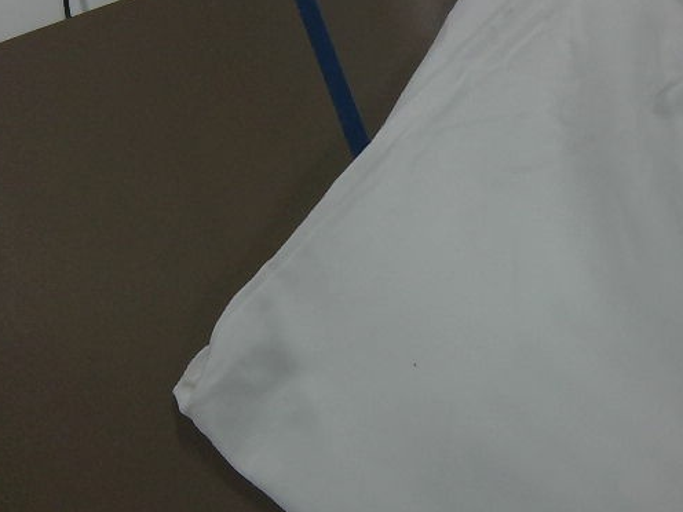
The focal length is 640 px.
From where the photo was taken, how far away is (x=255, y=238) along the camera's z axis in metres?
0.313

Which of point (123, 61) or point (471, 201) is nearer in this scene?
point (471, 201)

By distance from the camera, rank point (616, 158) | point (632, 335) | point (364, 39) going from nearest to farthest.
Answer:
1. point (632, 335)
2. point (616, 158)
3. point (364, 39)

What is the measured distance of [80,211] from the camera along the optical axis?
0.329 m

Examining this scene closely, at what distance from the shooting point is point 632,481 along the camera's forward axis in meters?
0.262

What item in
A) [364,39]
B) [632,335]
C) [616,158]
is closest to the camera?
[632,335]

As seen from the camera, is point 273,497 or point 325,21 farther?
point 325,21

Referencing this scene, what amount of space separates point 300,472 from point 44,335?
0.141 meters

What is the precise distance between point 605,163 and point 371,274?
0.123m

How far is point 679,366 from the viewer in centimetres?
27.0

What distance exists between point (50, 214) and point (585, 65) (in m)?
0.278

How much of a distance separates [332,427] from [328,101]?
16.0cm

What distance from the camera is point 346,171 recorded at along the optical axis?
31.4cm

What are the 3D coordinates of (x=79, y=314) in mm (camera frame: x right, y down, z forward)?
(-126, 28, 316)

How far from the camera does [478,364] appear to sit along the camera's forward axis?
28.3 cm

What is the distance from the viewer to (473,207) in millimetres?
301

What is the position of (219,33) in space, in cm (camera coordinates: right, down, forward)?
(-6.4, -11.8, 34.4)

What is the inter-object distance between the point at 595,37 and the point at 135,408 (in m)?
0.286

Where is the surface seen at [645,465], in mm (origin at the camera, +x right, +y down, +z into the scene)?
(128, 88, 263)

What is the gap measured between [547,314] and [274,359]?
4.95 inches

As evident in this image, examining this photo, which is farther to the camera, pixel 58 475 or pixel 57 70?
pixel 57 70

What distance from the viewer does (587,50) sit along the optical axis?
1.027ft

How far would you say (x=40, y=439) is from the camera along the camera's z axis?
30.3cm
